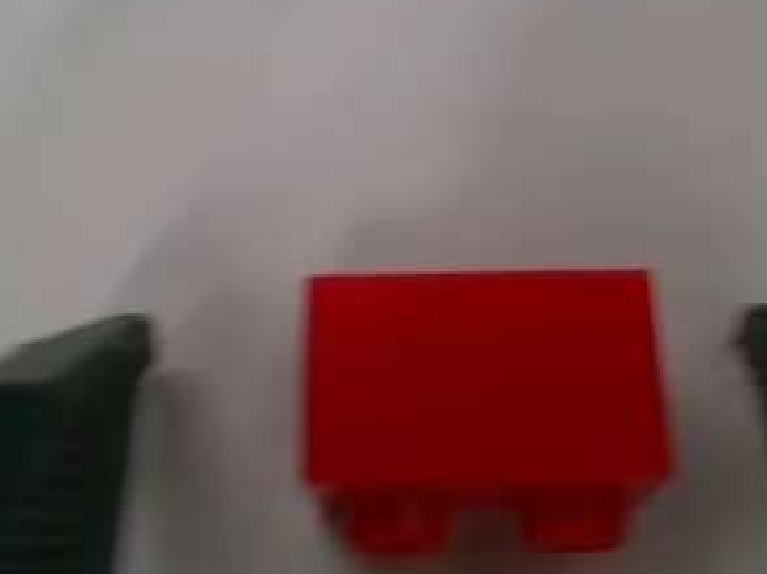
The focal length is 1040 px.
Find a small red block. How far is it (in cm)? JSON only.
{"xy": [483, 371], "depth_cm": 8.9}
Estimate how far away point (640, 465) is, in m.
0.085
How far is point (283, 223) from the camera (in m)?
0.117
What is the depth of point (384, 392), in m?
0.089
